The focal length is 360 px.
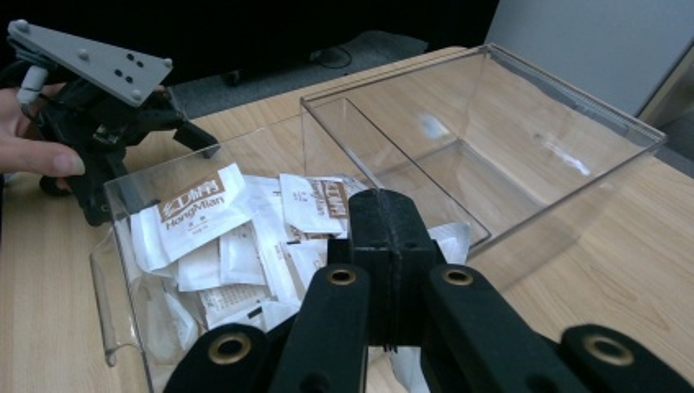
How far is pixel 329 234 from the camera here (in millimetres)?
228

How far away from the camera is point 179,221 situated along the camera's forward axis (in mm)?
212

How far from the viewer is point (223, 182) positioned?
0.23 metres

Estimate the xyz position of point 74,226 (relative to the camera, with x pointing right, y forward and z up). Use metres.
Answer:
(-0.235, 0.305, -0.027)

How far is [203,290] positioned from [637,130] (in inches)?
11.61

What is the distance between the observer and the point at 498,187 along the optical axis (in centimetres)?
34.7

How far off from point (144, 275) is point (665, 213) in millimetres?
432

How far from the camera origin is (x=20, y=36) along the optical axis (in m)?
0.20

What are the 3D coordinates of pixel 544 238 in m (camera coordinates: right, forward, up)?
(0.126, 0.226, -0.027)

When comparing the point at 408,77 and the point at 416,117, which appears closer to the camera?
the point at 408,77

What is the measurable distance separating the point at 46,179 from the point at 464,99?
393mm

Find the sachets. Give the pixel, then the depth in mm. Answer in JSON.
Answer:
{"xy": [192, 210], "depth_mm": 213}

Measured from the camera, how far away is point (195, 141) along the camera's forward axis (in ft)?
1.14

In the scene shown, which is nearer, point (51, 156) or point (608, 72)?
point (51, 156)

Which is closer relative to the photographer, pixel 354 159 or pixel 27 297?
pixel 354 159

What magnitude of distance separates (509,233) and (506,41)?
5.434ft

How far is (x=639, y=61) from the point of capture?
1187 mm

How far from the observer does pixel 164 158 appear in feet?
1.20
